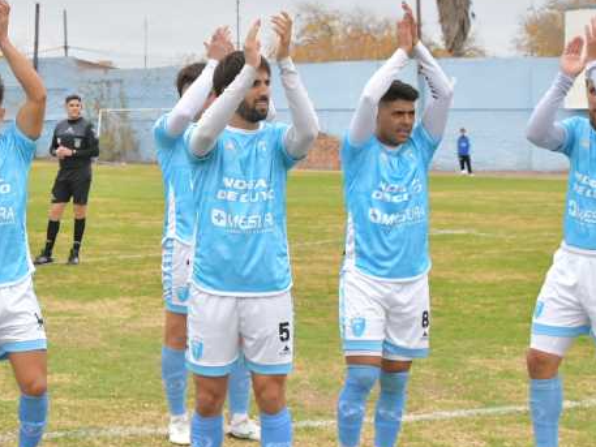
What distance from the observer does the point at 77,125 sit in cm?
1651

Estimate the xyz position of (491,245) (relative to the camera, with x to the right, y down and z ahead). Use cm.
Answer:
(321, 37, 2000)

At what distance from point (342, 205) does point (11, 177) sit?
22821 millimetres

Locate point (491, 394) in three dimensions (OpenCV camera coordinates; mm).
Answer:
(1452, 1296, 9064)

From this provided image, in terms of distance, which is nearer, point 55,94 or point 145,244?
point 145,244

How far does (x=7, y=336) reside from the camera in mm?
6069

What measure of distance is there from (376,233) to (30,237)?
45.5 feet

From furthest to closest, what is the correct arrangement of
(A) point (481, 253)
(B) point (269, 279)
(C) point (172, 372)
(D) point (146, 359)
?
(A) point (481, 253) → (D) point (146, 359) → (C) point (172, 372) → (B) point (269, 279)

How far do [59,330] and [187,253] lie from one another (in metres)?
3.57

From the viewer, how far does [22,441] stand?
6290 mm

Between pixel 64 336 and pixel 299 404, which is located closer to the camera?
pixel 299 404

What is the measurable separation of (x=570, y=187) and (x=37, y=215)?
18637 millimetres

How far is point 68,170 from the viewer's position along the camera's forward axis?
16914 mm

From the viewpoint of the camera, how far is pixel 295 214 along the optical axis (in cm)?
2590

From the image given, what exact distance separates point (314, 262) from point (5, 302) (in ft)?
37.2

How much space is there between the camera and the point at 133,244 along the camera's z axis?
63.5 ft

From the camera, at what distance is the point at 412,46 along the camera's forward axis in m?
6.65

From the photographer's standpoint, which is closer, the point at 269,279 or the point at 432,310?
the point at 269,279

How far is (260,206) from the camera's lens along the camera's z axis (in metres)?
5.99

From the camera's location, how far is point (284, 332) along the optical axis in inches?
236

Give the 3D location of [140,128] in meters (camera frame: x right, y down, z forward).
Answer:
(-8.54, -5.17, 62.43)

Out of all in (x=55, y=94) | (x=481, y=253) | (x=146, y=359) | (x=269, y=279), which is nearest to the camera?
(x=269, y=279)

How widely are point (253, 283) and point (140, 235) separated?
15201 millimetres
